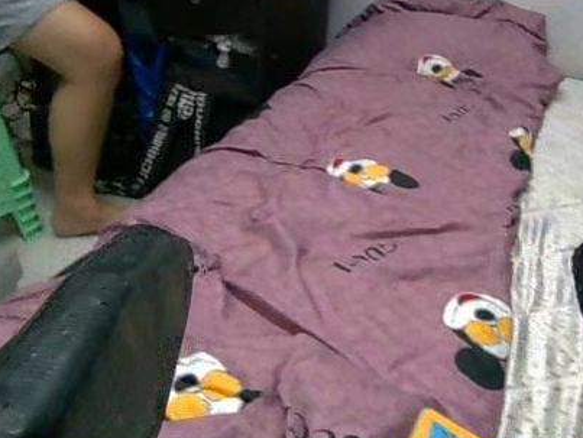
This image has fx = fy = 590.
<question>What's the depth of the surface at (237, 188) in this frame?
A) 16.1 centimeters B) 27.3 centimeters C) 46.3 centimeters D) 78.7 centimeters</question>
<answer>D</answer>
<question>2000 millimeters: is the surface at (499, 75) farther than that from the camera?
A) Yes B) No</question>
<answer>B</answer>
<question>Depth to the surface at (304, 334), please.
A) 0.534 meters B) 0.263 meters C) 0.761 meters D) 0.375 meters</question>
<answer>A</answer>
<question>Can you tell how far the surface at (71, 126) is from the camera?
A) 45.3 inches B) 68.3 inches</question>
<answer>A</answer>
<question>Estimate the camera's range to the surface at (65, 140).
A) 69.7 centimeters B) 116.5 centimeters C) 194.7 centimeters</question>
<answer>B</answer>
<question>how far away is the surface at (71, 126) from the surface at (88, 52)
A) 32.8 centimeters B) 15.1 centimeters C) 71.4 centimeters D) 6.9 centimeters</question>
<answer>B</answer>
